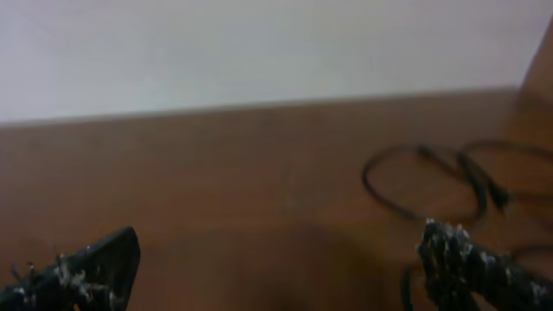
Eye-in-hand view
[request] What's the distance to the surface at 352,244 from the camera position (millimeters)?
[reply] 291 mm
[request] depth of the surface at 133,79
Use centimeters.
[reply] 56.9 cm
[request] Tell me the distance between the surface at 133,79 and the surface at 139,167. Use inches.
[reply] 9.1 in
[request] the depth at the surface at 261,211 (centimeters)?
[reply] 34.1 cm
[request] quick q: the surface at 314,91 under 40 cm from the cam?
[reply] No
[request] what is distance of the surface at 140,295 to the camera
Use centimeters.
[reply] 25.7 cm
